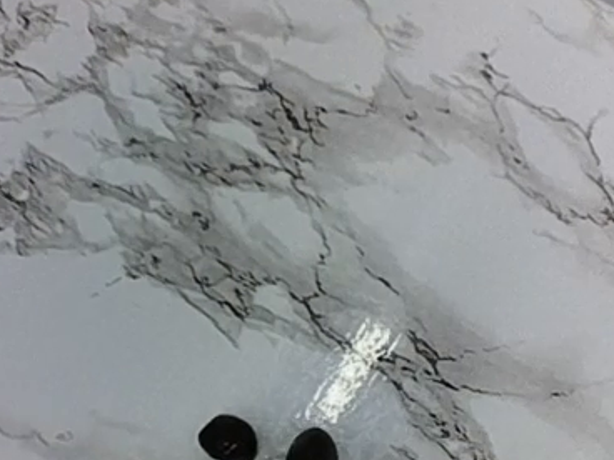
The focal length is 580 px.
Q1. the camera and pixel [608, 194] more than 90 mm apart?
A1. Yep.

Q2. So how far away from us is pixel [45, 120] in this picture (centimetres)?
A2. 21.6 cm.

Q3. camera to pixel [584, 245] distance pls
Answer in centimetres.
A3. 19.5 cm.

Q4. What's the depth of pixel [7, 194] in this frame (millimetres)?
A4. 204 mm.

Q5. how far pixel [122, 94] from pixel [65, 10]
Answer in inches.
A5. 2.5 in.

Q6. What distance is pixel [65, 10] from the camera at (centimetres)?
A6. 23.9 cm.

